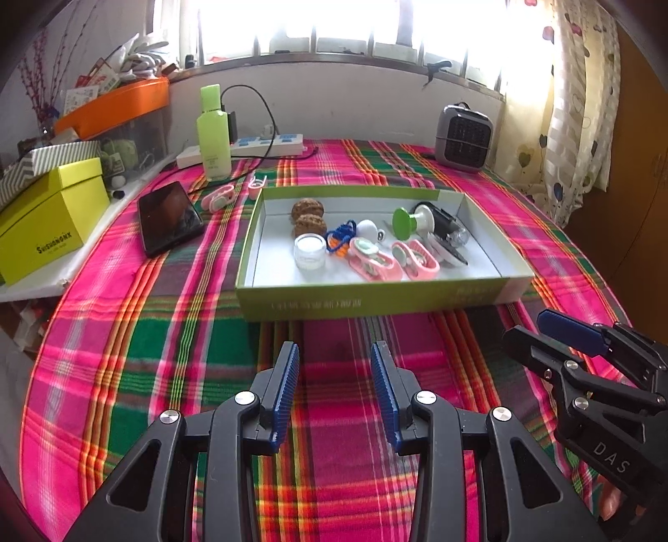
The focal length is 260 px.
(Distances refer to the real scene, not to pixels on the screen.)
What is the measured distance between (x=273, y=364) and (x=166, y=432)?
0.102m

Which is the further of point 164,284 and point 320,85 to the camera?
point 320,85

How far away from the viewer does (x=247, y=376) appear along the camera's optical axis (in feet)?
0.490

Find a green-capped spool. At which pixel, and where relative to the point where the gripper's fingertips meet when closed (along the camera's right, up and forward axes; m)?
(411, 219), offset (0.073, 0.095, 0.099)

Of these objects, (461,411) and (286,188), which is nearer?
(461,411)

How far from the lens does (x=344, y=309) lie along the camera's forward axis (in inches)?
6.83

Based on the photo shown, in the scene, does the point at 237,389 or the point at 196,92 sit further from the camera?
the point at 196,92

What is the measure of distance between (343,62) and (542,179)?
0.685 m

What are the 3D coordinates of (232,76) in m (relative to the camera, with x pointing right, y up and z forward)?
(-0.246, 0.502, 0.434)

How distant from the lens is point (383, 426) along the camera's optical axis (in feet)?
0.431

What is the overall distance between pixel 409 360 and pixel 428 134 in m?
0.678

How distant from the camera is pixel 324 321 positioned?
0.182m

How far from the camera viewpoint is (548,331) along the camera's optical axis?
0.128 metres

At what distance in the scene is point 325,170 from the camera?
0.367m

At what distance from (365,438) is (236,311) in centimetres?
12.6

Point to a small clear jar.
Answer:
[310,249]

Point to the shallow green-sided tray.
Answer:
[376,298]

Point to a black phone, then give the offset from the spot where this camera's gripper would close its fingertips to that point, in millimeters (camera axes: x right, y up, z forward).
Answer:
(169, 217), offset (-197, 114, 125)

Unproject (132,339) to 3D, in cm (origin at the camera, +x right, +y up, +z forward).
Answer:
(-16.2, -4.5, 15.7)

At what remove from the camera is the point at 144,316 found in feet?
0.567

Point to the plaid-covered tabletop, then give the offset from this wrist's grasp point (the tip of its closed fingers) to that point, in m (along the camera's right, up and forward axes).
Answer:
(167, 334), offset (-0.127, -0.004, 0.034)

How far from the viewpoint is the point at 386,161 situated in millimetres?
432
